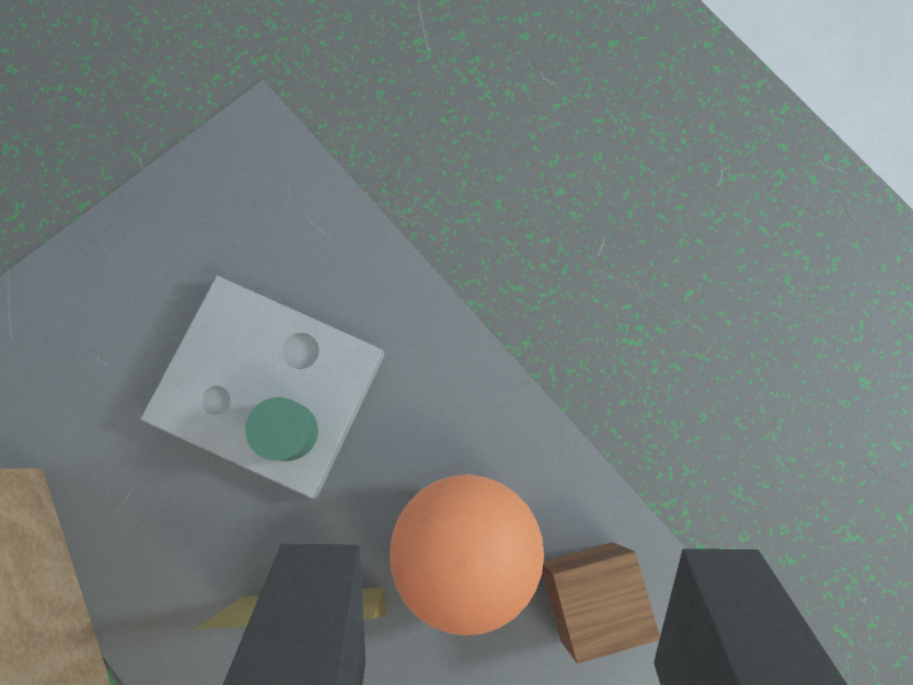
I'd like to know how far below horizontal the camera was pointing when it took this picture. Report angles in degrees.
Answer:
80
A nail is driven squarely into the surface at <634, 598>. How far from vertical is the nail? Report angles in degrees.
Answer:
0
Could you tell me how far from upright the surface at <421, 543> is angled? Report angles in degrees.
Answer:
52
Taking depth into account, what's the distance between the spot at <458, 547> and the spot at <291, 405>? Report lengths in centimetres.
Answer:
8
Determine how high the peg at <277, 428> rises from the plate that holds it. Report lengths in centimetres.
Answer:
2
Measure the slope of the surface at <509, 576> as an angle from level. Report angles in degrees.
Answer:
30
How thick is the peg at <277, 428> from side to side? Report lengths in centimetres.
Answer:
2
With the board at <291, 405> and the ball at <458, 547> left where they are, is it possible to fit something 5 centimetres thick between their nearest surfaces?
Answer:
No.
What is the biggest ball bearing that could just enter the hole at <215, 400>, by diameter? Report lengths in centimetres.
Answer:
1
